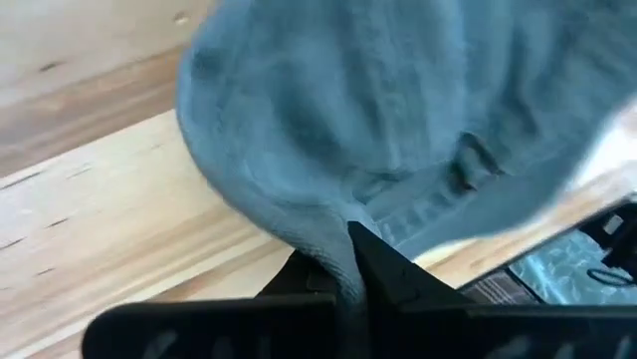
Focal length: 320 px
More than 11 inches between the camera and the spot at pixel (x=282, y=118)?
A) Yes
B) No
B
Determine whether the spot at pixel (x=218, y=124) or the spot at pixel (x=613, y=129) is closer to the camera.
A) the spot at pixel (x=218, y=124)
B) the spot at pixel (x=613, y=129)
A
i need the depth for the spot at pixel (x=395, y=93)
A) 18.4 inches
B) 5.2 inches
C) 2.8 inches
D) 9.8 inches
B
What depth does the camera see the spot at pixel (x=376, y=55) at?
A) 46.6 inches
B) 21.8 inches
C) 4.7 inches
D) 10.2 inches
C
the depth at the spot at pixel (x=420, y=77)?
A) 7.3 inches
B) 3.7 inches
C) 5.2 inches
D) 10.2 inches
C
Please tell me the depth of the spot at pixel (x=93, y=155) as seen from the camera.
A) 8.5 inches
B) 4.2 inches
B
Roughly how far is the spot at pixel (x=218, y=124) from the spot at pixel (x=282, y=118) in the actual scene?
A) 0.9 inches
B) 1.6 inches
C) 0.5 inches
A
